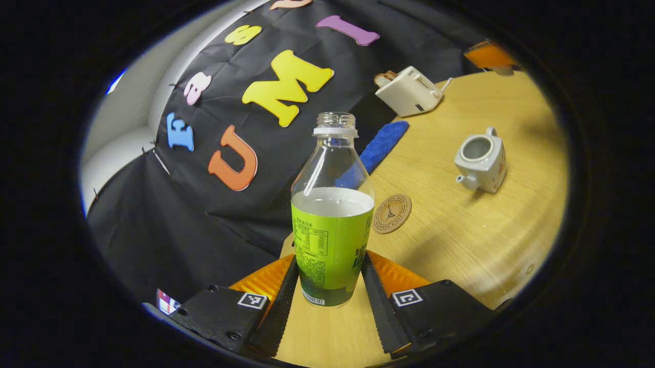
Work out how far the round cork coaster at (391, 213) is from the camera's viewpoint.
about 26.8 cm
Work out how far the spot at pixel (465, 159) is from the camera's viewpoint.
about 12.3 cm
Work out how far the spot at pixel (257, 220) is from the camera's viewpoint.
about 75.3 cm
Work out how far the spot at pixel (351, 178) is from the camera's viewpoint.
about 10.1 cm
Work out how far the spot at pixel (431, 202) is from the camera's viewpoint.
about 21.1 cm
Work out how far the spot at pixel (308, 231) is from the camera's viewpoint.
about 9.8 cm
